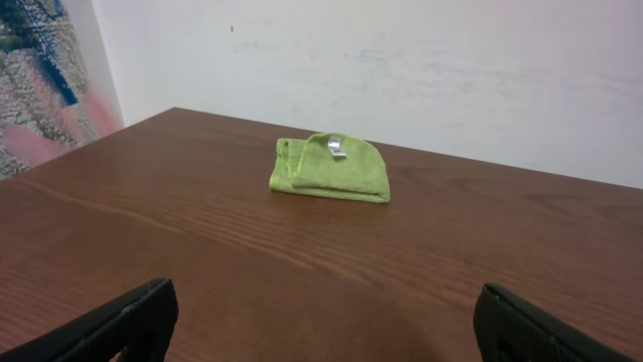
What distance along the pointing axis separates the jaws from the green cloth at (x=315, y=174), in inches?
Approximately 13.5 in
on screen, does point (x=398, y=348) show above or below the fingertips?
Below
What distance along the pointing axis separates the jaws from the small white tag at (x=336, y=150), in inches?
Approximately 15.4 in
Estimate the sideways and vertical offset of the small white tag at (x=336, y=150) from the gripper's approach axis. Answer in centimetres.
1.7 cm right and 10.3 cm down
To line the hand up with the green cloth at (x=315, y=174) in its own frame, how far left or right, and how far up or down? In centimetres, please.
1.2 cm left and 12.0 cm down
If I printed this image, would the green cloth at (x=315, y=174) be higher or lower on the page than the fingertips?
Higher
